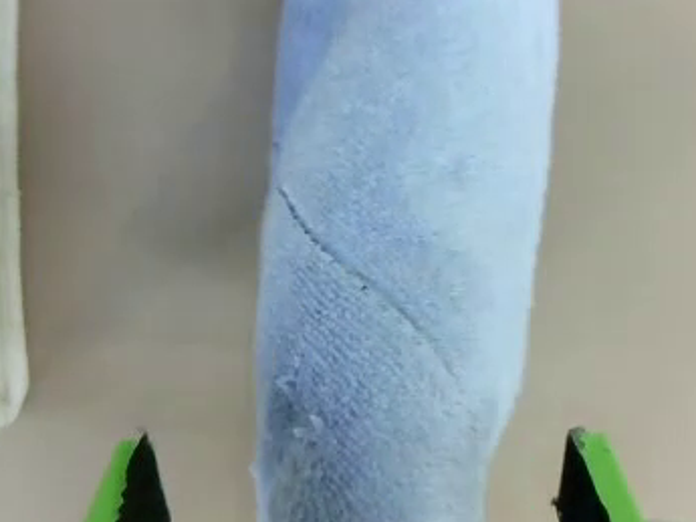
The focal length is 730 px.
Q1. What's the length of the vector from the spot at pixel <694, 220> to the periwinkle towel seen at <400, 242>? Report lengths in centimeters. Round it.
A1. Straight line: 19 cm.

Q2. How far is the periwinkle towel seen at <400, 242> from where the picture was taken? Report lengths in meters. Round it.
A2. Depth: 0.16 m.

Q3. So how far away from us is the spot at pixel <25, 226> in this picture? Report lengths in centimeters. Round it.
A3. Its depth is about 28 cm.

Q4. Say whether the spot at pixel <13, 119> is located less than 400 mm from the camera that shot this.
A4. Yep.

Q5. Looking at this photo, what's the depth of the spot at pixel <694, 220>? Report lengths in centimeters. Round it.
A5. The spot at pixel <694, 220> sits about 29 cm away.

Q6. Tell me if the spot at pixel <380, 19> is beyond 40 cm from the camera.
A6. Nope.

